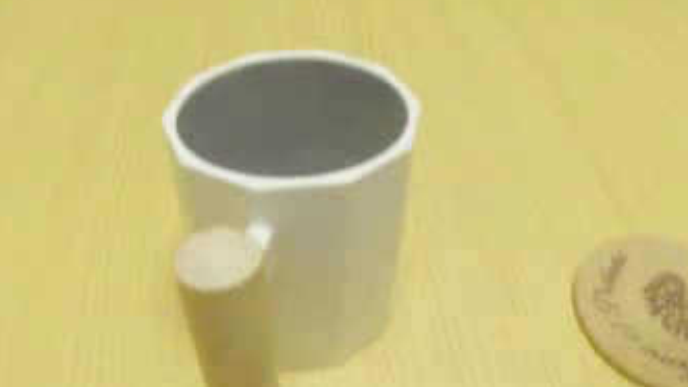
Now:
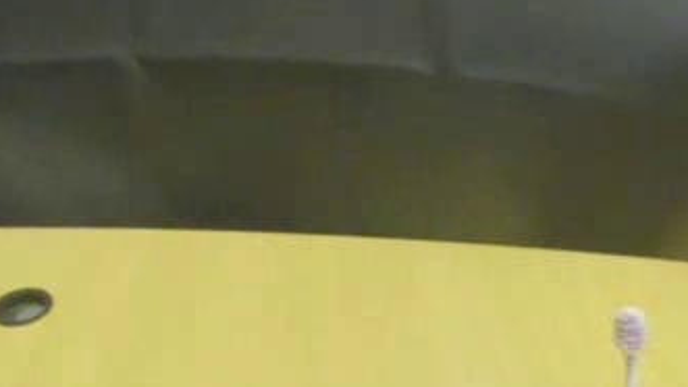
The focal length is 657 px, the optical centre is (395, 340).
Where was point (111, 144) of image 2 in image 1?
out of view
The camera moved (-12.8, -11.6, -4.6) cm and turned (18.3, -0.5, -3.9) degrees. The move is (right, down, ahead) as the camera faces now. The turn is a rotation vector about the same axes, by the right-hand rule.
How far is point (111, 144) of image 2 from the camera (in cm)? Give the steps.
In image 1: out of view, so can't triangulate
Estimated depth ≈ 64.7 cm
